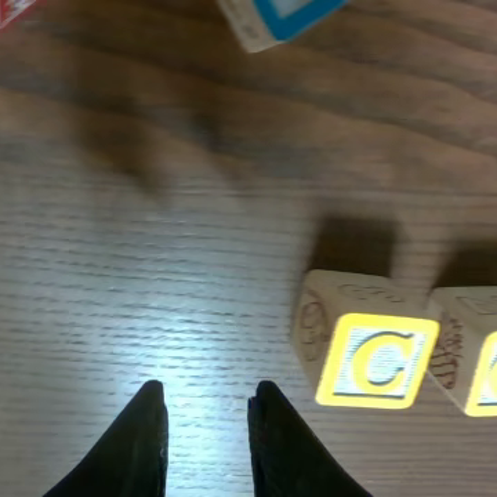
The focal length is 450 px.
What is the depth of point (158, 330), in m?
0.15
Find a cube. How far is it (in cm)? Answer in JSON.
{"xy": [362, 333], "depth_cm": 12.1}
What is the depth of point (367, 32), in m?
0.12
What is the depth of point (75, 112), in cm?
12.4
